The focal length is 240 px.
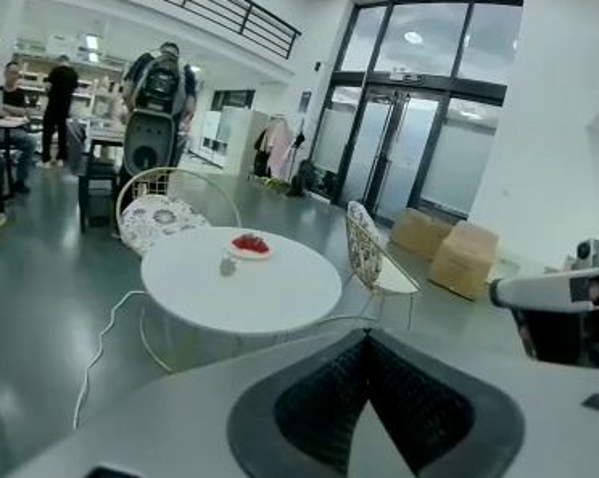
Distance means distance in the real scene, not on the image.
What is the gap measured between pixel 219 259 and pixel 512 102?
148.20 inches

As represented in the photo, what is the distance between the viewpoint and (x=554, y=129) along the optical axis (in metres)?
1.765

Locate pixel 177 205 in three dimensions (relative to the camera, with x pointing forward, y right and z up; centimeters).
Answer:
(115.1, -58.3, 14.9)

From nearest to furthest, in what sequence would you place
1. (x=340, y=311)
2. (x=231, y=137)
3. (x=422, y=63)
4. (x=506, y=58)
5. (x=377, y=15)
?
(x=340, y=311)
(x=506, y=58)
(x=422, y=63)
(x=377, y=15)
(x=231, y=137)

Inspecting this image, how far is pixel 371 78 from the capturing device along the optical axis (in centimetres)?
380.7

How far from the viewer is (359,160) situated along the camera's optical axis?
424.8cm

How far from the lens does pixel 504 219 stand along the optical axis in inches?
95.52

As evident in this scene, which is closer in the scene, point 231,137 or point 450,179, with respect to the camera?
point 450,179

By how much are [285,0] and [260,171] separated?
389.6 cm

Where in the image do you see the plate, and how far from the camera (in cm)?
(250, 247), 71.0 cm

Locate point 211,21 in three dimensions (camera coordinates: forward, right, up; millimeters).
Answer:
(3438, -1817, 3755)

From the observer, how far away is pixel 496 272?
8.170 feet

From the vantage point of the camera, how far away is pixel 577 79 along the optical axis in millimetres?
1368

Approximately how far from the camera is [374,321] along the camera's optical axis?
162.8 cm

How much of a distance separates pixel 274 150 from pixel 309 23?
10.310 ft

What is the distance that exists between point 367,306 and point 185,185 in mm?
3496

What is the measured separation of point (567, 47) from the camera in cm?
131.9

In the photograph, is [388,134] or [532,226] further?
[388,134]
